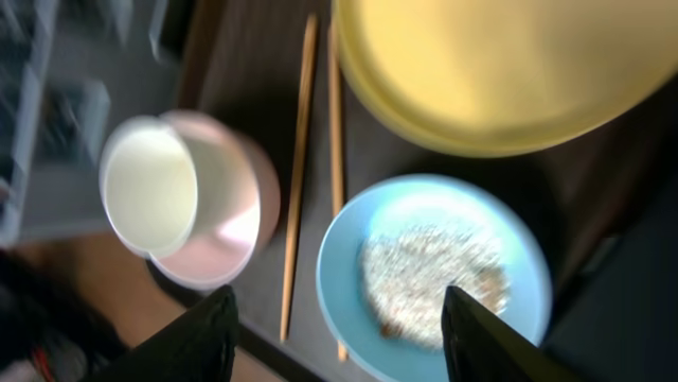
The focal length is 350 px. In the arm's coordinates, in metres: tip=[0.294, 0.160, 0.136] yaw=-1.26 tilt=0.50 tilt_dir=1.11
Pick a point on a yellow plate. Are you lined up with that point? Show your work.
Yellow plate: at (491, 77)
Spot straight below the gripper: (413, 226)
Error right in the image ≈ 0.042 m
Error up in the image ≈ 0.092 m
Image right, in the arm's axes = (cos(yaw), sin(yaw)) = (cos(-1.26), sin(-1.26)) = (0.306, -0.952)
Image up, in the arm's axes = (-sin(yaw), cos(yaw)) = (0.952, 0.306)
Move = error right × image right + error up × image up = 0.042 × (0.306, -0.952) + 0.092 × (0.952, 0.306) = (0.100, -0.012) m
Target = tip + move = (0.294, 0.160) + (0.100, -0.012) = (0.394, 0.148) m
Length of the move = √(0.100² + (-0.012)²) = 0.101 m
Lined up (within 0.02 m)? 0.101 ≥ 0.02, so no
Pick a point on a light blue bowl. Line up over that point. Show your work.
Light blue bowl: at (413, 196)
Spot straight below the gripper: (413, 226)
Error right in the image ≈ 0.000 m
Error up in the image ≈ 0.020 m
Image right, in the arm's axes = (cos(yaw), sin(yaw)) = (cos(-1.26), sin(-1.26)) = (0.306, -0.952)
Image up, in the arm's axes = (-sin(yaw), cos(yaw)) = (0.952, 0.306)
Move = error right × image right + error up × image up = 0.000 × (0.306, -0.952) + 0.020 × (0.952, 0.306) = (0.019, 0.006) m
Target = tip + move = (0.294, 0.160) + (0.019, 0.006) = (0.313, 0.166) m
Length of the move = √(0.019² + 0.006²) = 0.01992 m
Lined up before the move (within 0.02 m)? 0.01992 < 0.02, so yes
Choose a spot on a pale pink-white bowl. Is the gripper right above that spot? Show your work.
Pale pink-white bowl: at (206, 264)
Spot straight below the gripper: (413, 226)
Error right in the image ≈ -0.134 m
Error up in the image ≈ -0.029 m
Image right, in the arm's axes = (cos(yaw), sin(yaw)) = (cos(-1.26), sin(-1.26)) = (0.306, -0.952)
Image up, in the arm's axes = (-sin(yaw), cos(yaw)) = (0.952, 0.306)
Move = error right × image right + error up × image up = -0.134 × (0.306, -0.952) + (-0.029) × (0.952, 0.306) = (-0.069, 0.119) m
Target = tip + move = (0.294, 0.160) + (-0.069, 0.119) = (0.225, 0.279) m
Length of the move = √((-0.069)² + 0.119²) = 0.138 m
Lined up (within 0.02 m)? 0.138 ≥ 0.02, so no
